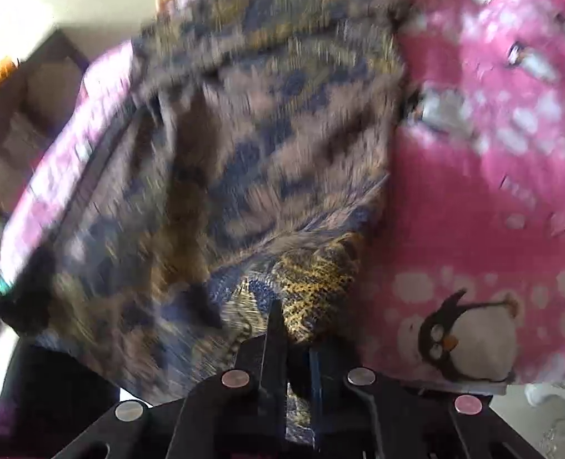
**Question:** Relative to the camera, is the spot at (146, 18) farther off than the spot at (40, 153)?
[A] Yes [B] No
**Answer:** B

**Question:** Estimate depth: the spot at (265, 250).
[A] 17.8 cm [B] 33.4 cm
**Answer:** A

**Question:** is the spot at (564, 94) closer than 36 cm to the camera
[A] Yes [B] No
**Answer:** A

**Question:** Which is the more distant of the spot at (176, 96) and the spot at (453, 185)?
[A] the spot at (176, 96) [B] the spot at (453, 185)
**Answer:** A

